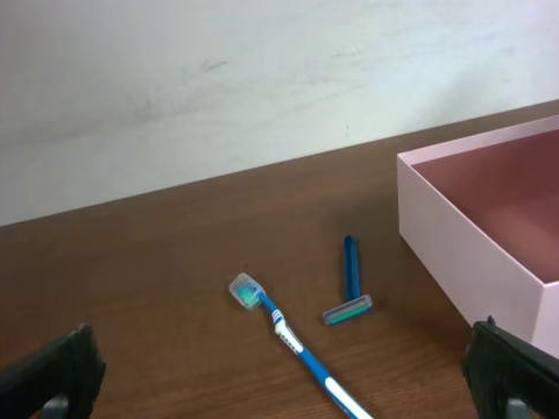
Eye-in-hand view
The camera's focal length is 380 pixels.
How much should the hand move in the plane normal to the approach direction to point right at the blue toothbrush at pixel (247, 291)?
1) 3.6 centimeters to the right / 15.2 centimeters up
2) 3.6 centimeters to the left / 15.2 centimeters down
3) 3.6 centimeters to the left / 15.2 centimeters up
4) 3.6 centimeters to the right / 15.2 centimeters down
2

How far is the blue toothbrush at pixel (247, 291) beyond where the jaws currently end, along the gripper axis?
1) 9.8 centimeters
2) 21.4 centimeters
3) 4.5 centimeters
2

